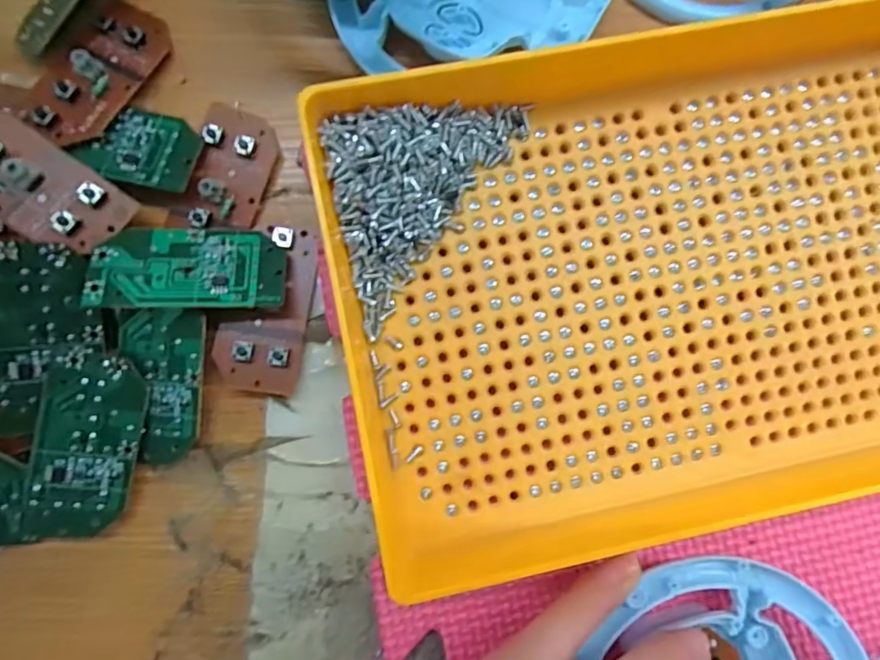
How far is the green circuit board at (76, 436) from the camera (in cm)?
17.0
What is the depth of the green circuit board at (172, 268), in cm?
17.2
